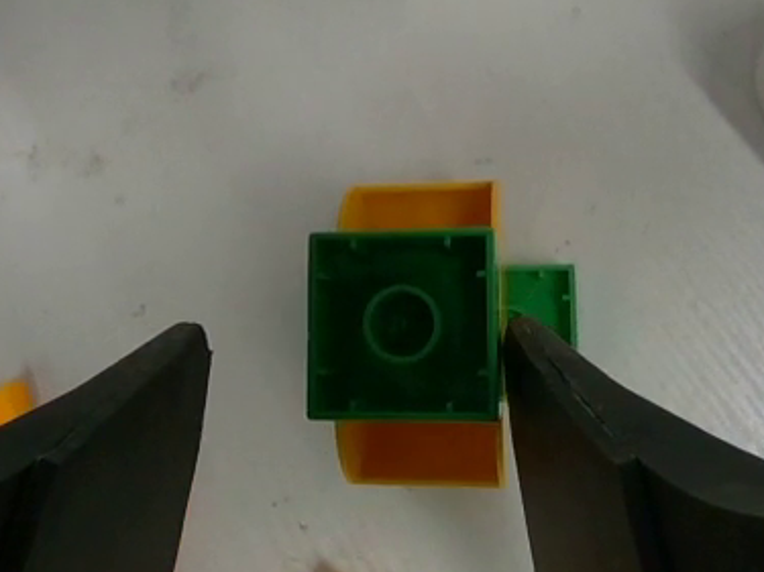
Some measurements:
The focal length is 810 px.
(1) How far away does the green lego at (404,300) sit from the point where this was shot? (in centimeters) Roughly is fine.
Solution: The camera is 13cm from the green lego at (404,300).
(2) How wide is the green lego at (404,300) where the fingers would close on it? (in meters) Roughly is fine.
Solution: Around 0.03m, I'd say.
